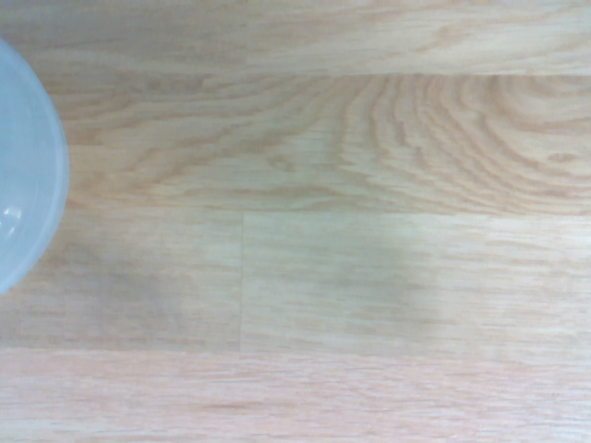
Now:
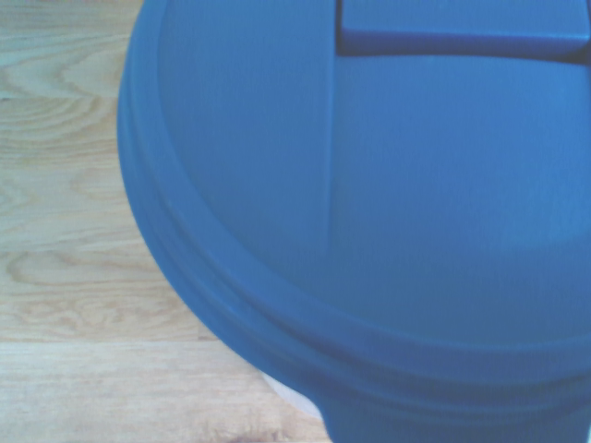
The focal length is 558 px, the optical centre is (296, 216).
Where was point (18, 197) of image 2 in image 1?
out of view
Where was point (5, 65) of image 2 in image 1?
out of view
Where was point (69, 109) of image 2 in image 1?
out of view
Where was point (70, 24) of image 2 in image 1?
out of view
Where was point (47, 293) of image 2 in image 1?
out of view
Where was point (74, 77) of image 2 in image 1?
out of view
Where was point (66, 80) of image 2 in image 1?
out of view
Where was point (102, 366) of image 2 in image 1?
out of view
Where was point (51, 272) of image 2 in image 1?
out of view
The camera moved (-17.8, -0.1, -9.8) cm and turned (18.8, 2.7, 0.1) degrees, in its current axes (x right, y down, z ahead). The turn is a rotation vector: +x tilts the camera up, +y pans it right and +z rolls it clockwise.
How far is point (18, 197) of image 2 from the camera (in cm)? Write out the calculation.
In image 1: out of view, so can't triangulate
Estimated depth ≈ 31.9 cm
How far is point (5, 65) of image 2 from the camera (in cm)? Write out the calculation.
In image 1: out of view, so can't triangulate
Estimated depth ≈ 35.3 cm
